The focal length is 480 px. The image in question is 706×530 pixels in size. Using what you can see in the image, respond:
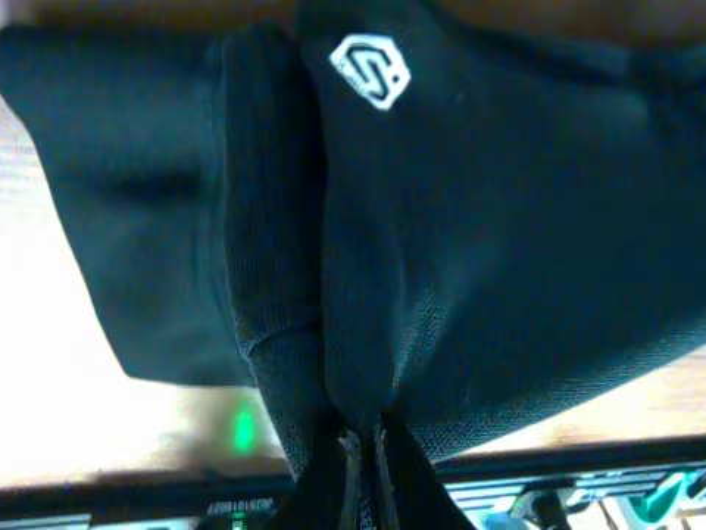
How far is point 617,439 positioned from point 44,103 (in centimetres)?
44.3

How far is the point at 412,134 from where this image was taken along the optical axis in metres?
0.162

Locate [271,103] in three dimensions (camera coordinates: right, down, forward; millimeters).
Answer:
(-23, -47, 139)

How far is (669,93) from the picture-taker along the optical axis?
0.622ft

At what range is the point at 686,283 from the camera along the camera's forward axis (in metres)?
0.211

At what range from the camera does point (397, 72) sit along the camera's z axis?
0.157 meters

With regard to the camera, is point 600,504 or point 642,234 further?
point 600,504

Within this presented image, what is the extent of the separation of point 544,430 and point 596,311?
205 millimetres

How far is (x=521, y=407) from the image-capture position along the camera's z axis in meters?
0.186

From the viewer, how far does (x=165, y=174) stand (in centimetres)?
17.5

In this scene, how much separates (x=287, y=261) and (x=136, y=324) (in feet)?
0.401

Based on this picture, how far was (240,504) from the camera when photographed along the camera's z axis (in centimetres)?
34.1

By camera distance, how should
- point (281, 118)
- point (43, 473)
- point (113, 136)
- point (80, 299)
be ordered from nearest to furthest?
1. point (281, 118)
2. point (113, 136)
3. point (80, 299)
4. point (43, 473)

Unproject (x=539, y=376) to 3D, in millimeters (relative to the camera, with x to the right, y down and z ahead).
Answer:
(75, 44, 188)

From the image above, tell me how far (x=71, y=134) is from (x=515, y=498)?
0.405 metres

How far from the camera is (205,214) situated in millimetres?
183

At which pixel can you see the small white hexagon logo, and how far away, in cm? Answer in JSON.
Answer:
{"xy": [371, 72], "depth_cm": 15.4}

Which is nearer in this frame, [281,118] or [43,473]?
[281,118]
